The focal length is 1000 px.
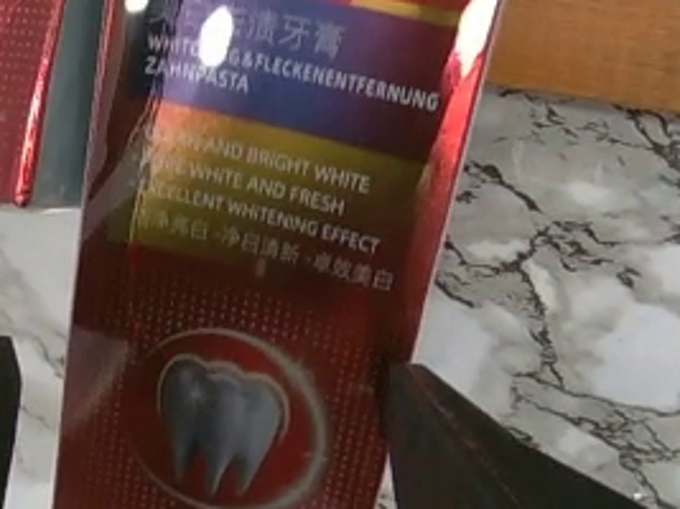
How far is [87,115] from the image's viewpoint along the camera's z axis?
15.2 cm

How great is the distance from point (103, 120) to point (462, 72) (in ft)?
0.170

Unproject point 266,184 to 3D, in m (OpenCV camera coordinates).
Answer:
(-0.011, -0.010, 0.144)

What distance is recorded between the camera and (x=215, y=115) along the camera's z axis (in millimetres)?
142

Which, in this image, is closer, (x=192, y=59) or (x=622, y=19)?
(x=192, y=59)

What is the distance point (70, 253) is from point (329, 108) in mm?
96

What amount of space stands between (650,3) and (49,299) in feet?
0.439

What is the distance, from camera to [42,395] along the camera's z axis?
21.8 centimetres

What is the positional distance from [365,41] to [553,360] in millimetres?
94

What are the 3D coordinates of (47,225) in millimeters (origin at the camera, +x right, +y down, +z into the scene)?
(-64, -6, 213)

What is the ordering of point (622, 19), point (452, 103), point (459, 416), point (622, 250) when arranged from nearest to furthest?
point (459, 416) < point (452, 103) < point (622, 19) < point (622, 250)

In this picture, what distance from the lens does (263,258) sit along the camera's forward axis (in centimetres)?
14.7

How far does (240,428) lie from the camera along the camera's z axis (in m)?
0.157

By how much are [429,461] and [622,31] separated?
0.090 meters

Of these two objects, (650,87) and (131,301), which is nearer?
(131,301)

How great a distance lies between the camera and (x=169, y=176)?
14.5 cm

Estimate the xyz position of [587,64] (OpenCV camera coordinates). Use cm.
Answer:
(4.2, -3.3, 17.6)

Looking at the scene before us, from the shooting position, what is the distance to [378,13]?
0.136 m

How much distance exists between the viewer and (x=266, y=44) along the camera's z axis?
138 mm

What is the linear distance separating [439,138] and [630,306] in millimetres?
82

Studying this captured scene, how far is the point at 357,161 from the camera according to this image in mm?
141

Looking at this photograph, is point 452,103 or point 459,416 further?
point 452,103

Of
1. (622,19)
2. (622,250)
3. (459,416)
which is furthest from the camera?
(622,250)
